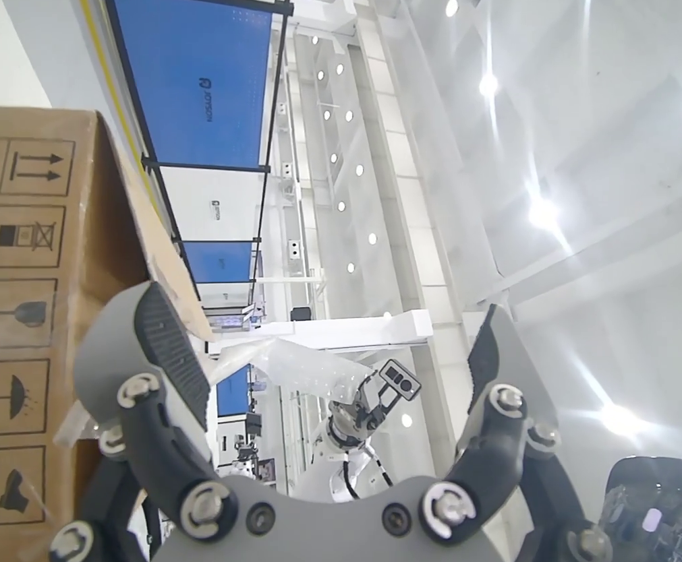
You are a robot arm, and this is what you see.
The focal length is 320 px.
What is the direct line distance between the spot at (574, 145) and the spot at (309, 56)? Report lengths in metres. Digits only.

6.56

Give me the depth of the spot at (671, 436). Report lengths in metres. Digits only.

3.09

What distance is the spot at (574, 145) from the camera at? Report lengths in metres. Digits only.

3.90

Compute the depth of the spot at (676, 317) in camera coordinates. Report lengths in metres. Digits only.

3.10

Has the spot at (210, 242) got more than 9 m of space between it and the camera?

no

Out of the spot at (218, 154) and the spot at (309, 56), which one is the farther away?

spot at (309, 56)

How far into the scene is the spot at (498, 255), counting from the camera? Report lengths in metres. Digits only.

4.94

